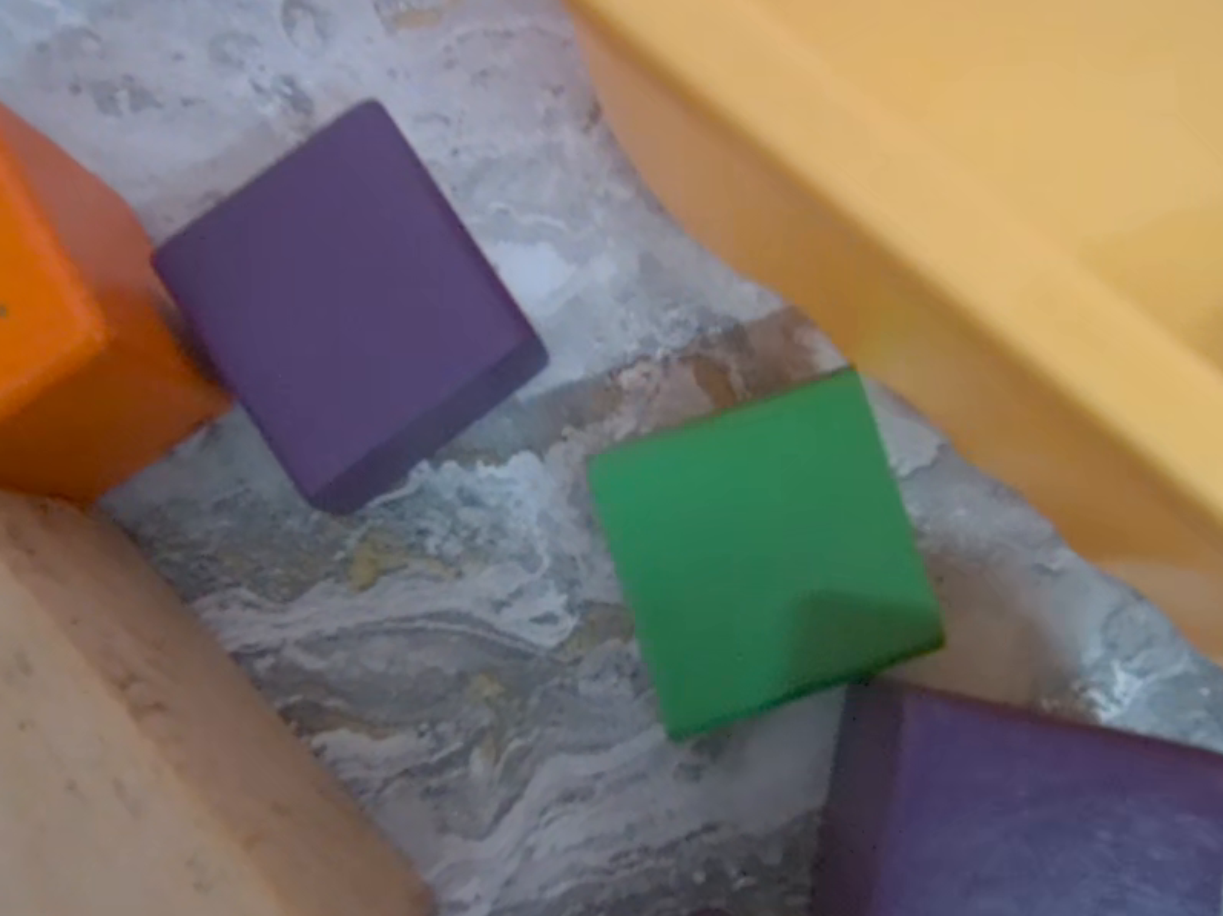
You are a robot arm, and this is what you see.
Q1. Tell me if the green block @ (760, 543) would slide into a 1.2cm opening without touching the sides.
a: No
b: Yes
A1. a: No

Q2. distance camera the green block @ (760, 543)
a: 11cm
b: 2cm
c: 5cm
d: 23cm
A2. a: 11cm

